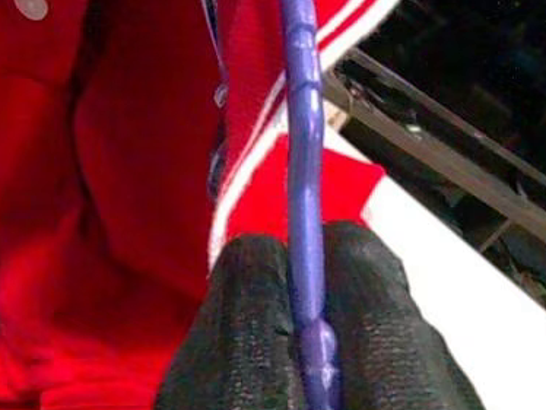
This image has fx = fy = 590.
Which sits in front relative to the camera, the point at (336, 383) or the point at (73, 99)? Answer in JSON.
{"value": "point at (336, 383)"}
What's the camera's distance to the point at (85, 99)? [millimeters] Answer in JSON.
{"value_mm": 207}
What distance separates the point at (67, 345) from the camera? [millimeters] Answer in JSON.
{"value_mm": 223}
Estimate how far from the lens the point at (358, 333) is. [millimeters] Answer in JSON.
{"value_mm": 68}
What's the depth to the point at (494, 334)? [millimeters] Answer in JSON.
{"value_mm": 521}
